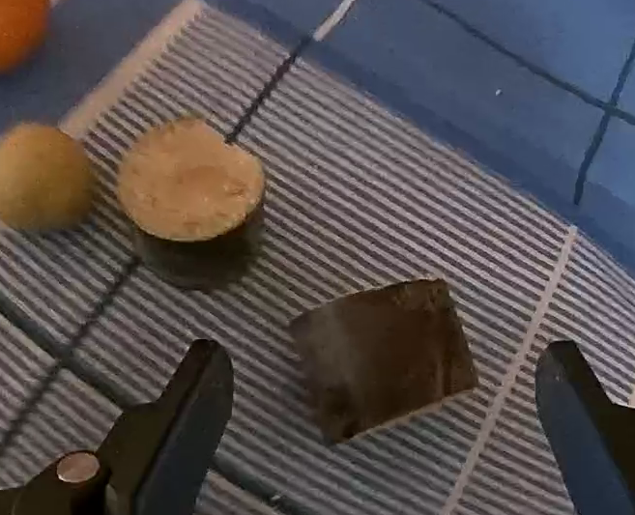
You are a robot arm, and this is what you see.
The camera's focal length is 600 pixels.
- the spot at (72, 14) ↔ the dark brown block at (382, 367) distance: 5.4 inches.
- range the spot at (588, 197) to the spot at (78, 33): 6.4 inches.
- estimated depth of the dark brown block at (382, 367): 4.4 inches.
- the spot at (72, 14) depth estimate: 6.3 inches.
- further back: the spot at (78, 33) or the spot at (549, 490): The spot at (78, 33).
